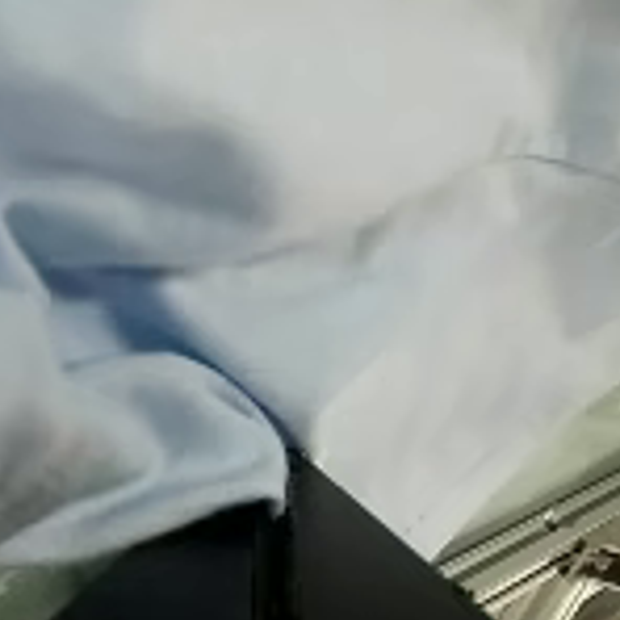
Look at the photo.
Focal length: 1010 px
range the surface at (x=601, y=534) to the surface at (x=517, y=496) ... 0.04 m
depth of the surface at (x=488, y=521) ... 0.31 m
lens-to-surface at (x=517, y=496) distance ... 0.32 m
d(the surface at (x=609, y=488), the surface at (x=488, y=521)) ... 0.06 m
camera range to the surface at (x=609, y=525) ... 0.34 m
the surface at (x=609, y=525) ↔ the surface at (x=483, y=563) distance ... 0.06 m
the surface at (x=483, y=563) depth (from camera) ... 0.31 m
